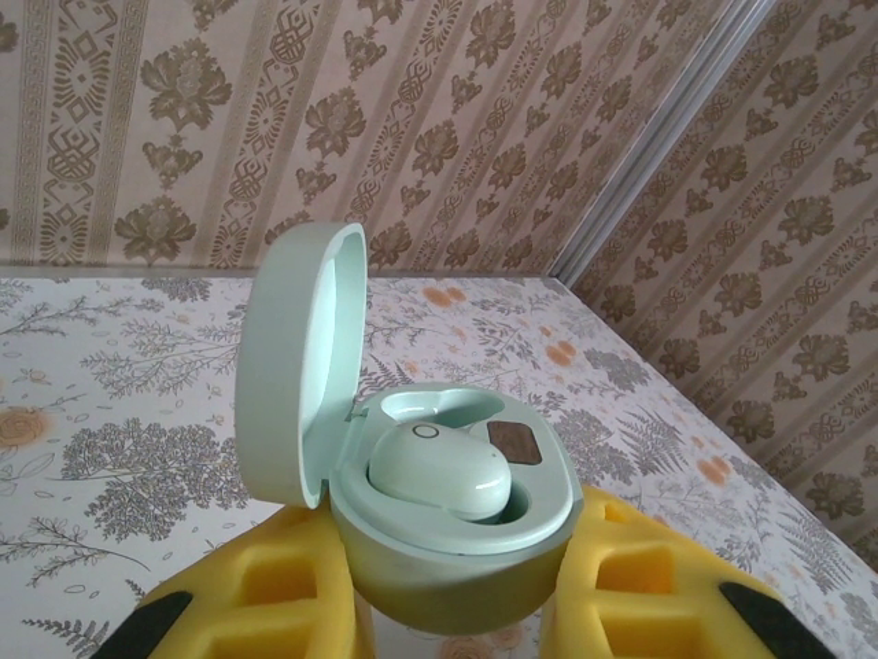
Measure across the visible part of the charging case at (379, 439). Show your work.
Physical span ≈ 5.7 cm
Edges: (248, 301), (539, 606)
Apparent span = √((539 - 248)² + (606 - 301)²) = 422 px
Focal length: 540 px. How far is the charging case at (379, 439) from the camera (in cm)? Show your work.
Depth = focal length · physical span / apparent span = 540 · 5.7 / 422 = 7.3 cm
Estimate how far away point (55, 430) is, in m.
0.325
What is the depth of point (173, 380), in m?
0.396
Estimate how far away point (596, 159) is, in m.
0.844
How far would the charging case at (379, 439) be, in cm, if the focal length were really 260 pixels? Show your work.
Depth = focal length · physical span / apparent span = 260 · 5.7 / 422 = 3.5 cm
